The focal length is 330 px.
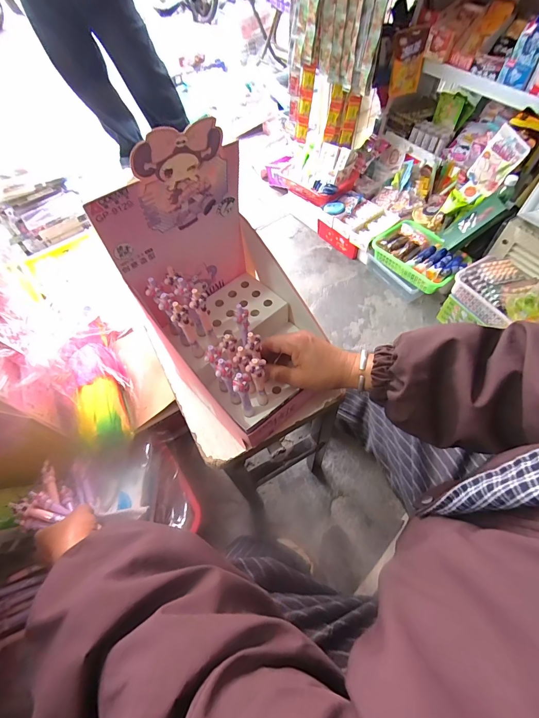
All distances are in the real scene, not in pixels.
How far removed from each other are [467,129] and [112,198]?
130.2 centimetres

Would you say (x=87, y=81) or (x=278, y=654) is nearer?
(x=278, y=654)

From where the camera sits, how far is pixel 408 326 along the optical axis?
104.8 centimetres

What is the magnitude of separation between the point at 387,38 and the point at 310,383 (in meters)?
1.22

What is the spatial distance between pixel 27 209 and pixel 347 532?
1.67 metres

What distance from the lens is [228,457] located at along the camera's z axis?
0.45 meters

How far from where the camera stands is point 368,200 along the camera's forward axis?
1.21 m

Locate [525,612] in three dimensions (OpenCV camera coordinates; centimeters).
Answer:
(11.7, 11.6, 15.1)

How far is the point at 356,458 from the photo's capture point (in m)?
0.85

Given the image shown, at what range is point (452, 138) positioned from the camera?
115.3 cm

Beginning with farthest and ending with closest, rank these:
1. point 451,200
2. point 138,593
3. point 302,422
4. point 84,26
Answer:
point 84,26 > point 451,200 > point 302,422 > point 138,593

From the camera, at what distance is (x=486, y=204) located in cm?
96.5

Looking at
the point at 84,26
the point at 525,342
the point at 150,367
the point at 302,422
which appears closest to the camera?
the point at 525,342

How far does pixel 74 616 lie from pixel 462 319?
1.06 metres

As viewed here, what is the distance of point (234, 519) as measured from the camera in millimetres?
798

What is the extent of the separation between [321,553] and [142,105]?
72.94 inches

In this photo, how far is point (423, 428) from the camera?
353 mm

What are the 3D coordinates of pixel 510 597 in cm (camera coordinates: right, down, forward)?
(11.7, 11.6, 16.0)

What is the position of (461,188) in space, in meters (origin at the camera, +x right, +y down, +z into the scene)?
(0.624, -0.552, 1.067)

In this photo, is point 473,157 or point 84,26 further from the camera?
point 84,26

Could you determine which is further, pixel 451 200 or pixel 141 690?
pixel 451 200

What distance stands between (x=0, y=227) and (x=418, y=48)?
164.5 cm

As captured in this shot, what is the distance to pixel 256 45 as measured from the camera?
211.8 centimetres
